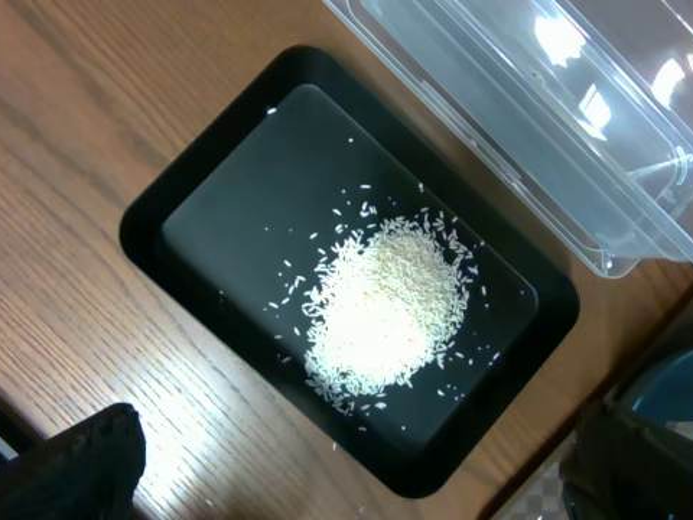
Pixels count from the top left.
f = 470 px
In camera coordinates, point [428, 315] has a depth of 35 centimetres.
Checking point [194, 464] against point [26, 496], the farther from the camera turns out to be point [194, 464].
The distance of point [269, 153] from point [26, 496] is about 30 centimetres.
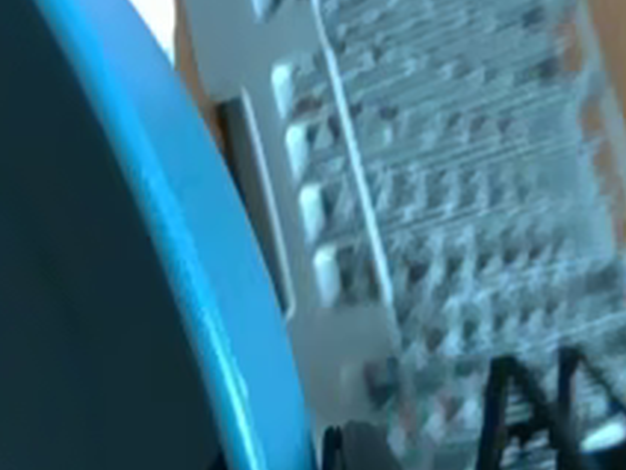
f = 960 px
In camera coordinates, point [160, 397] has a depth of 11 centimetres.
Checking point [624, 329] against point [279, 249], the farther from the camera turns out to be point [624, 329].
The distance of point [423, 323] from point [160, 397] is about 63 centimetres.
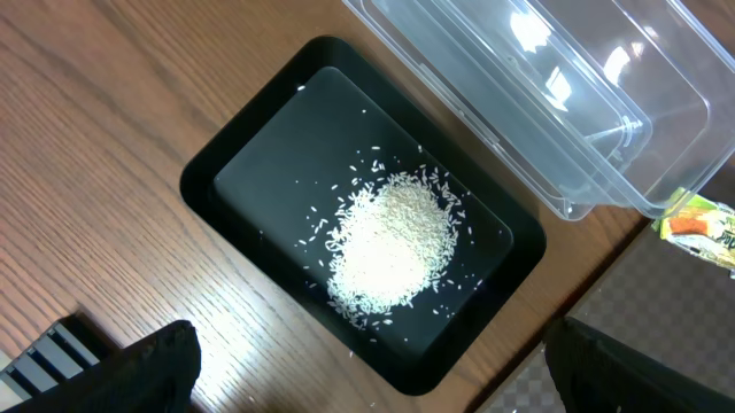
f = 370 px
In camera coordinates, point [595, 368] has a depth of 8 centimetres.
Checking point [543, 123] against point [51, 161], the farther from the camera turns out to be point [51, 161].
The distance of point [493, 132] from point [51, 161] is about 40 centimetres.
